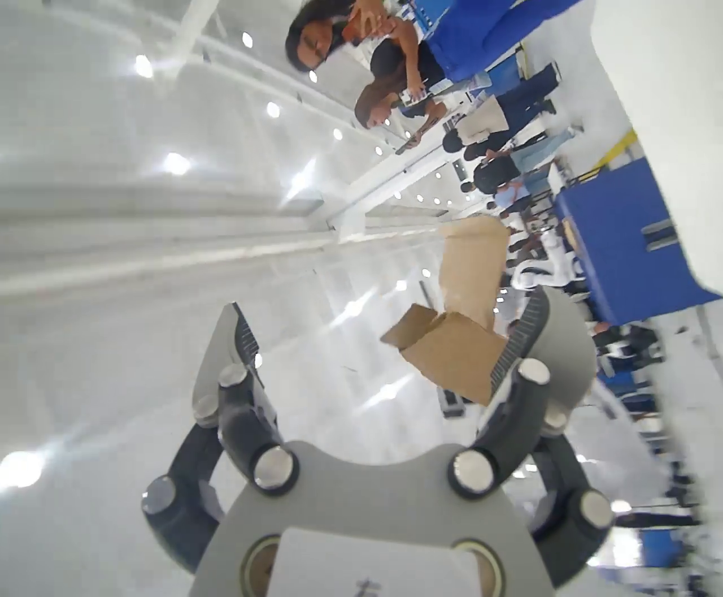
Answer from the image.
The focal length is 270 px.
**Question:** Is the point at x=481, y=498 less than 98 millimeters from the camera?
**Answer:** yes

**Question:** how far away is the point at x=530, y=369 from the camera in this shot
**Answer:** 76 millimeters

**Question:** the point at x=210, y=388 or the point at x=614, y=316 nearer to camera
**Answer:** the point at x=210, y=388

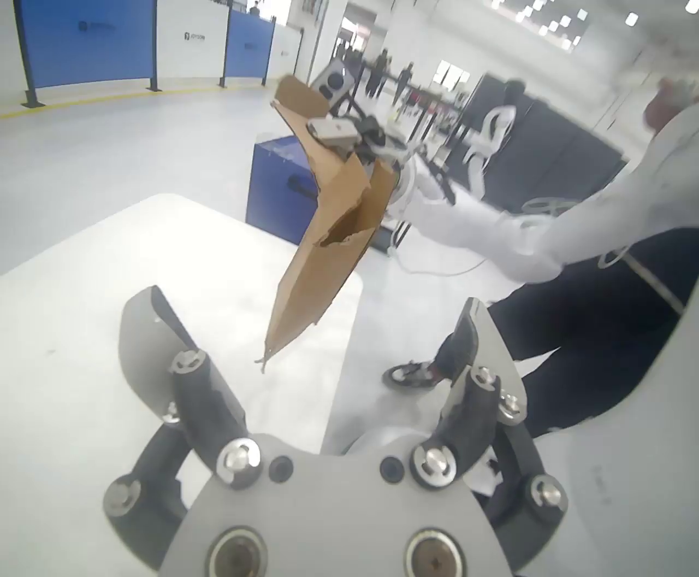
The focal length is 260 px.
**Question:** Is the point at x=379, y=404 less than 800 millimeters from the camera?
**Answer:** no

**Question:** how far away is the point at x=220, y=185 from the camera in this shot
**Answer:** 2052 millimeters

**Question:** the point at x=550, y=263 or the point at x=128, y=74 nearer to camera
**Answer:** the point at x=550, y=263

